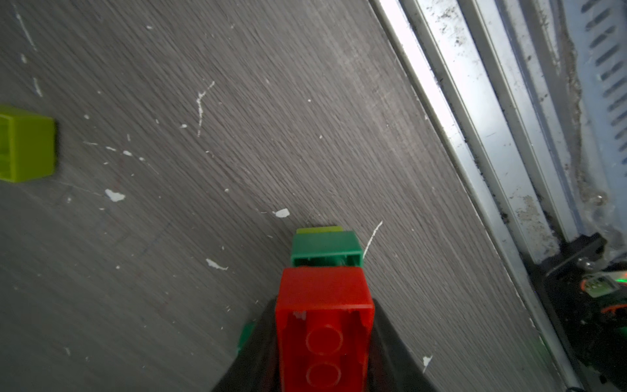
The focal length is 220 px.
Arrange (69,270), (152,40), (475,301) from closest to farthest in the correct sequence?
(152,40) → (69,270) → (475,301)

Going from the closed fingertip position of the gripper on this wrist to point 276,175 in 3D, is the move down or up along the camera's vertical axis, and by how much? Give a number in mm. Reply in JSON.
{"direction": "up", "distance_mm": 59}

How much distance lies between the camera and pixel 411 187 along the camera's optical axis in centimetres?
15.8

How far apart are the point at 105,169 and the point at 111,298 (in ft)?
0.294

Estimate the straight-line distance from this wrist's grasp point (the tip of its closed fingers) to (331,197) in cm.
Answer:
7.4

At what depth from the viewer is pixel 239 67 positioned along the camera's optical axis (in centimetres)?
12.9

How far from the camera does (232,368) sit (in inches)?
2.44

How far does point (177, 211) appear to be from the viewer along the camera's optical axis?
0.146 metres

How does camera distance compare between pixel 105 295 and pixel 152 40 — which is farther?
pixel 105 295

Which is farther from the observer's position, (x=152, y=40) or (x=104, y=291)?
(x=104, y=291)

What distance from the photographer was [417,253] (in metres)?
0.172

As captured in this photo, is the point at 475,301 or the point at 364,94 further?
the point at 475,301

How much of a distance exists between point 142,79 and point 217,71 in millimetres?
43

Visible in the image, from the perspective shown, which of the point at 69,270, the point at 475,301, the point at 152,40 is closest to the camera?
the point at 152,40

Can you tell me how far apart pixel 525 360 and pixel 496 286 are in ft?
0.316

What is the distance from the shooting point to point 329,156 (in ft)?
0.480

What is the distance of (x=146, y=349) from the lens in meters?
0.170

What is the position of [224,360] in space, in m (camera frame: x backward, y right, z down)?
(-0.065, -0.028, 0.048)

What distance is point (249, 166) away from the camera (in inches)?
5.62

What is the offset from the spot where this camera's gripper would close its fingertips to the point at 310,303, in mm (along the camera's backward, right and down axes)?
(24, -3, -16)

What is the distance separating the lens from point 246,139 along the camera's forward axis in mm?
139

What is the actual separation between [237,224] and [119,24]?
12.3cm

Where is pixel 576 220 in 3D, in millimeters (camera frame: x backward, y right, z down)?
(-174, 206, 24)

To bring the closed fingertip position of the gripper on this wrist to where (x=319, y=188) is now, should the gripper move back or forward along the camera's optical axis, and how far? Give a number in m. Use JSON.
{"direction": "forward", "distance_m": 0.056}

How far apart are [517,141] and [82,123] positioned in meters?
0.282

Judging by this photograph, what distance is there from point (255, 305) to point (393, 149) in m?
0.149

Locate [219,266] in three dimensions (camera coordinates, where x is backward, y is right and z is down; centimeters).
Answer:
(-15.8, -7.2, 5.2)
